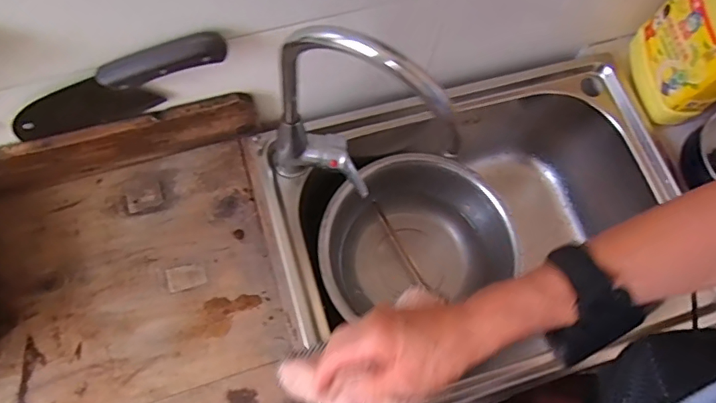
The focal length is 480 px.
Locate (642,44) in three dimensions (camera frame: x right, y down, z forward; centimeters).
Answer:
(38.7, -21.4, 66.1)

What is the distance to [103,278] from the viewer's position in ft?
1.780

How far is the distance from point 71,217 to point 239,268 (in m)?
0.207

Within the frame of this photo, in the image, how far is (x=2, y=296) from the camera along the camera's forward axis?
1.770 ft

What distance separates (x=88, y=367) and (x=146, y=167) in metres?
0.232

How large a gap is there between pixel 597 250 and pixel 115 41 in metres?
0.564

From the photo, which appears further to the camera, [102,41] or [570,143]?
[570,143]

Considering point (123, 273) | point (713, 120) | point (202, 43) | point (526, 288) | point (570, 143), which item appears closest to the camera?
point (526, 288)

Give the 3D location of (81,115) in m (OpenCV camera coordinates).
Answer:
(-0.281, -0.088, 0.494)

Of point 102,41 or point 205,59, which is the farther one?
point 102,41

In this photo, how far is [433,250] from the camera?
29.64 inches

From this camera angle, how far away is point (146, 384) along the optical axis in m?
0.511

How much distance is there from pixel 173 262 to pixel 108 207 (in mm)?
106

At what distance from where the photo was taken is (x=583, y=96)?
680mm

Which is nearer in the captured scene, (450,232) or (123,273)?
(123,273)

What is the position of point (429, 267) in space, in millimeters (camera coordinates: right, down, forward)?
(109, 101, 745)

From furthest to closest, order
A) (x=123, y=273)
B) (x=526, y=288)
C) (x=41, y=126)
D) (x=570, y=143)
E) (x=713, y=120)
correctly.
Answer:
(x=570, y=143), (x=713, y=120), (x=123, y=273), (x=41, y=126), (x=526, y=288)

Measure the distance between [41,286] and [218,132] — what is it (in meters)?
0.260

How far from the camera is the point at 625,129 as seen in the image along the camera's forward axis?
0.661m

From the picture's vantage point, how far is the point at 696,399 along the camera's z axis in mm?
312

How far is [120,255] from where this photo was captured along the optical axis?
1.812ft

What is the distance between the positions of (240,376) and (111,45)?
0.416m

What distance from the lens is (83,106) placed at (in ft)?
1.591
